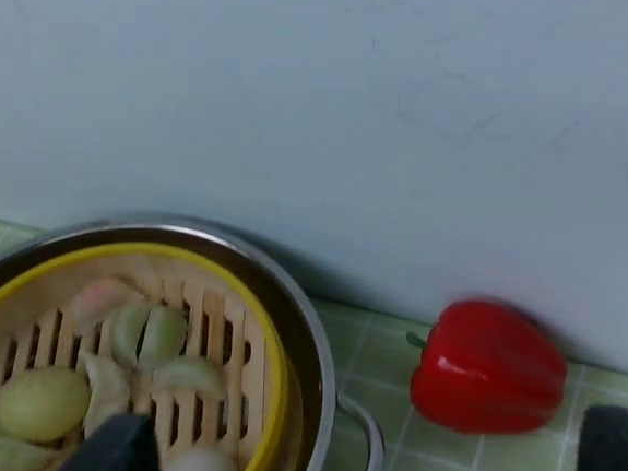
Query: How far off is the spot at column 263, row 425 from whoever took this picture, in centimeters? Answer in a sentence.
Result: The camera sees the spot at column 263, row 425 at a depth of 53.7 cm.
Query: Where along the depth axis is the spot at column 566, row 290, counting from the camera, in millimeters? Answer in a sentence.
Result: From the lens, the spot at column 566, row 290 is about 579 mm away.
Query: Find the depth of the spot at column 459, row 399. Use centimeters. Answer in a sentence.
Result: The distance from the camera to the spot at column 459, row 399 is 57.8 cm.
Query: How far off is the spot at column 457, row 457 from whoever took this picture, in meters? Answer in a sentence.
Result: The spot at column 457, row 457 sits 0.607 m from the camera.
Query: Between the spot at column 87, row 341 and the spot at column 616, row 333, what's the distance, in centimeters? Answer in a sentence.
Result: A string stretched from the spot at column 87, row 341 to the spot at column 616, row 333 would measure 32.0 cm.
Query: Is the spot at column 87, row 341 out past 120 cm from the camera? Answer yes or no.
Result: no
